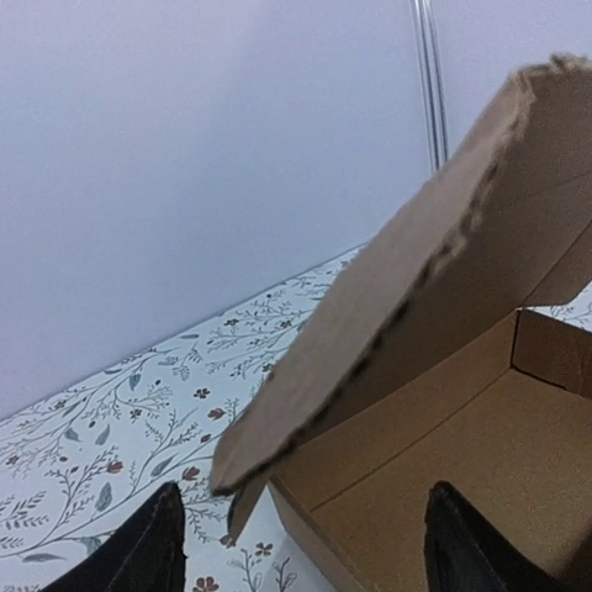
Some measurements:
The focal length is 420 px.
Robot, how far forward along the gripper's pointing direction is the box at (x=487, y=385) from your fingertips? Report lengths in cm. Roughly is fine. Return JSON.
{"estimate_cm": 21}
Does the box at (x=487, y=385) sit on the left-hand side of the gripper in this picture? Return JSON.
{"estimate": false}
